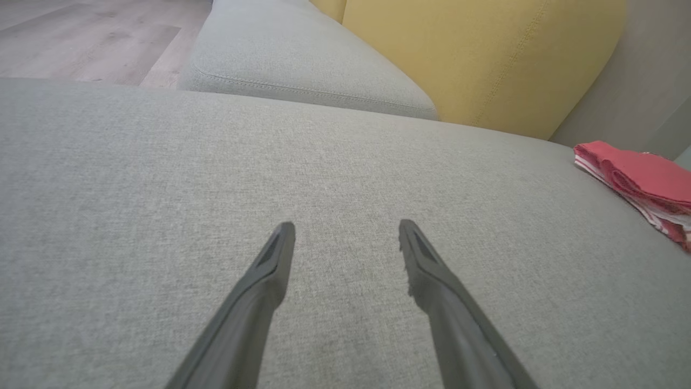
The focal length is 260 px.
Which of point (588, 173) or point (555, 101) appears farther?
point (555, 101)

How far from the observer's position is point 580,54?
531 mm

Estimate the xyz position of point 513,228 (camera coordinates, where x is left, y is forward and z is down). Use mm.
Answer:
(-140, 217, 19)

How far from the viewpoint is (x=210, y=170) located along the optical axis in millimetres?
183

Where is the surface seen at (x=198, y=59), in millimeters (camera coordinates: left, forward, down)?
(265, 470, -266)

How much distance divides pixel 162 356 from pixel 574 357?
215 millimetres

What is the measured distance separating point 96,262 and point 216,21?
31.26 inches

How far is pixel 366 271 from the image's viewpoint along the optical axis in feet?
0.500

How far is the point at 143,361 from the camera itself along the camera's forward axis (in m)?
0.099

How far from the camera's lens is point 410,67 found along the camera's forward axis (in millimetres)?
802

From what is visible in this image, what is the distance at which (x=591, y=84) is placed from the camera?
0.607m

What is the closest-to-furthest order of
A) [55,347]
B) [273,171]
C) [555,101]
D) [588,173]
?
[55,347] < [273,171] < [588,173] < [555,101]

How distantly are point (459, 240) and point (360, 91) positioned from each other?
0.437m

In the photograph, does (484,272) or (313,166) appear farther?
(313,166)

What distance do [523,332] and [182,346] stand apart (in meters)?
0.178

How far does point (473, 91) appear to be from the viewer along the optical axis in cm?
59.9

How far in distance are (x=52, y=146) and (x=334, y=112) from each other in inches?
10.10

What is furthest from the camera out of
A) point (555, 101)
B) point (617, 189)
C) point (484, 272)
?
point (555, 101)

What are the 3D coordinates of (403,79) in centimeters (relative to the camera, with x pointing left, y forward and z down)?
(-14.5, 65.3, -31.5)

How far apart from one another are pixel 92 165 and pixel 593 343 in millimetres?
339

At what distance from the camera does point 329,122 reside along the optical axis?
0.962 ft

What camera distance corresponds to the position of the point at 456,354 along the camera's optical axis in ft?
0.199

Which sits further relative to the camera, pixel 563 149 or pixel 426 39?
pixel 426 39
